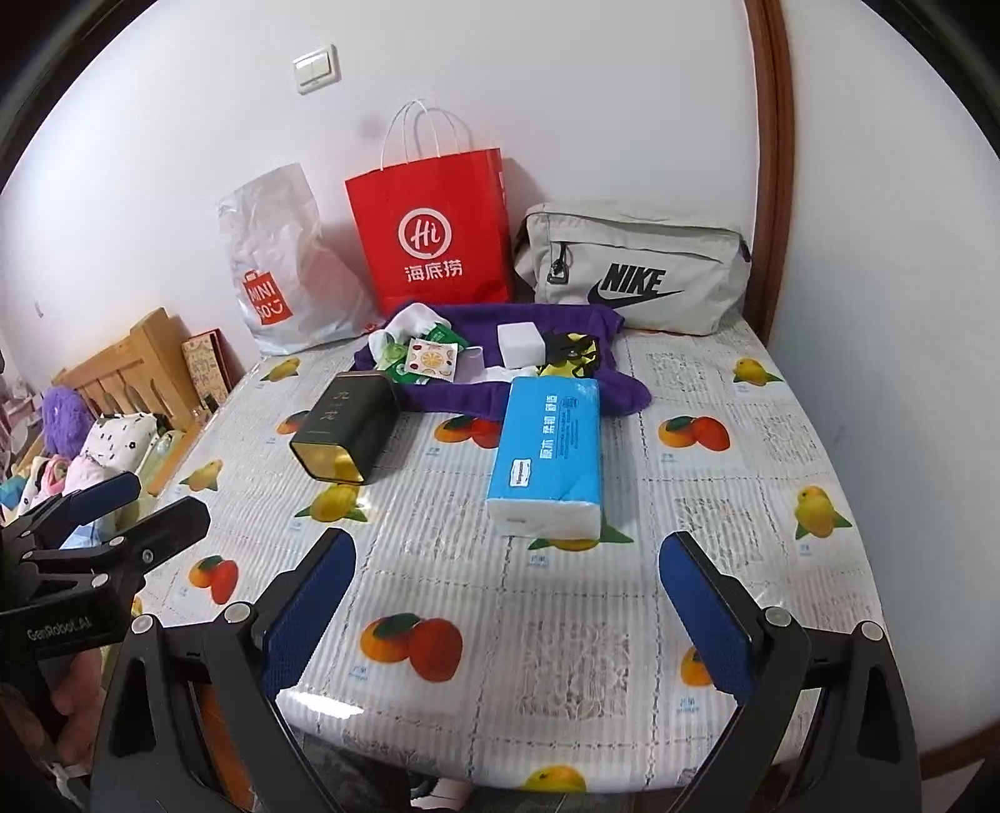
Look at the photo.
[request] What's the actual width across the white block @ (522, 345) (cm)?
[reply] 5.7
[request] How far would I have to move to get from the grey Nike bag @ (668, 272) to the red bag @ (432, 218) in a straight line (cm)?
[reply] 36.0
